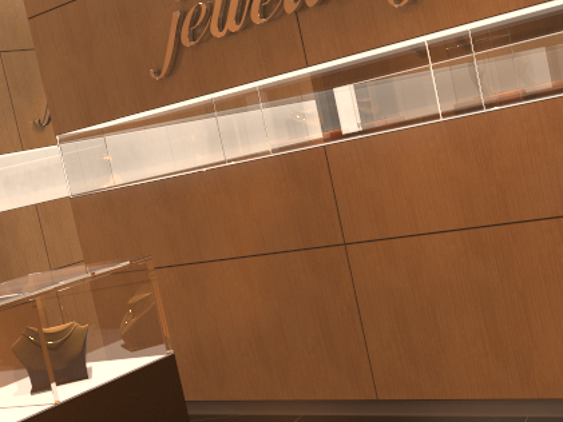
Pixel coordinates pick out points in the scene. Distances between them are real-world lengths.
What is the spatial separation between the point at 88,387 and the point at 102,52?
351cm

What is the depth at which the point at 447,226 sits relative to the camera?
5.66 meters

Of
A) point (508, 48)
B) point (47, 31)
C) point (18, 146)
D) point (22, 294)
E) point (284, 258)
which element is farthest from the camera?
point (18, 146)

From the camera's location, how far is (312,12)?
595cm

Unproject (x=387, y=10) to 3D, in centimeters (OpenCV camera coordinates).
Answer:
(49, -94, 566)

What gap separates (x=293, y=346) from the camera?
6461mm

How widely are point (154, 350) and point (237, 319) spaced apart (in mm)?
2508

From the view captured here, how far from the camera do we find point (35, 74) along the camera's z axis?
9.02 metres

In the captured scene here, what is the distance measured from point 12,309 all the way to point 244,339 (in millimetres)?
3139

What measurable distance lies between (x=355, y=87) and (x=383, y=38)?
11.8 inches

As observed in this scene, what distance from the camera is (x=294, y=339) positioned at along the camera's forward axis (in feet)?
21.1

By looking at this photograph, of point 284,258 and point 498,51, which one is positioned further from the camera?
point 284,258

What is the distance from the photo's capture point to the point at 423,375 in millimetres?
5917

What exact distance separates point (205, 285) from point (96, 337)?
113 inches

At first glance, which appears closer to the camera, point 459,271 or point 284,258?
point 459,271

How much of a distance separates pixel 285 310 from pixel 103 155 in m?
1.60

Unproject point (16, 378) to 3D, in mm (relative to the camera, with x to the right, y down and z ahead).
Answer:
(-821, 520, 3624)

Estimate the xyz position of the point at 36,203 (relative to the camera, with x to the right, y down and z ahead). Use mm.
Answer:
(-1833, -56, 8819)

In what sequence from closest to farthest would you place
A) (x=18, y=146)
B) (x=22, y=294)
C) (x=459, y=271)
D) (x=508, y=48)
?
(x=22, y=294) → (x=508, y=48) → (x=459, y=271) → (x=18, y=146)

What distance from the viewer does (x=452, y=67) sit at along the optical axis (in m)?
5.49

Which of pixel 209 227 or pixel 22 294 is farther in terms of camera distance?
pixel 209 227

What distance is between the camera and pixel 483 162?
547cm

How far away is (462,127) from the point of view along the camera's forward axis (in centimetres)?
551
